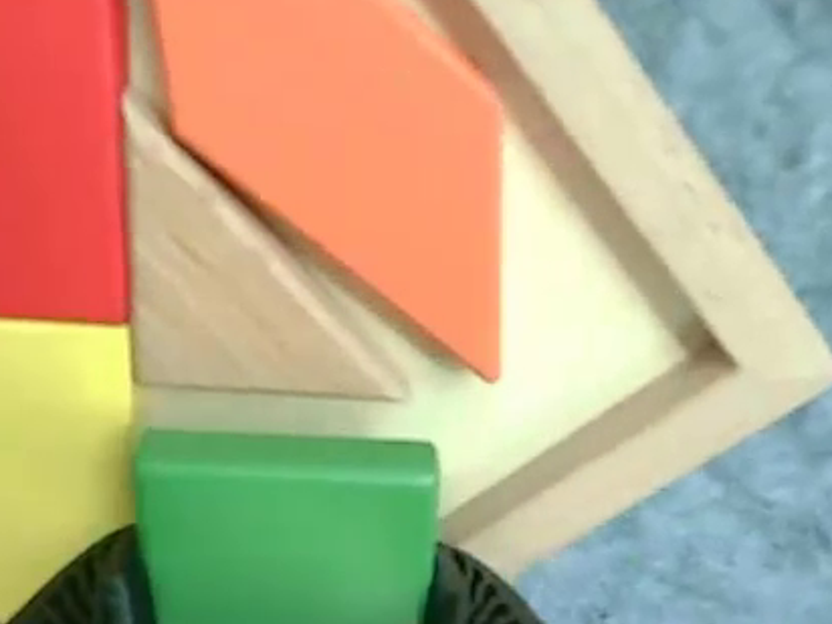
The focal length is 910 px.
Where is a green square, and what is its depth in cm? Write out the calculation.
Pixel: (287, 546)
Opposite edges: (144, 558), (430, 571)
Size in the image = √((430 − 144)² + (571 − 558)²) = 286 px
Actual size ≈ 3.5 cm
Depth = focal length × actual size / size in the image = 910 × 3.5 / 286 = 11.1 cm
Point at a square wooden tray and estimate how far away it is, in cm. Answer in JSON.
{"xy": [659, 342], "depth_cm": 11.6}
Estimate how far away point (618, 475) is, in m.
0.120
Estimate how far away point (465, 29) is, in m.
0.096
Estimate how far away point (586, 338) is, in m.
0.116
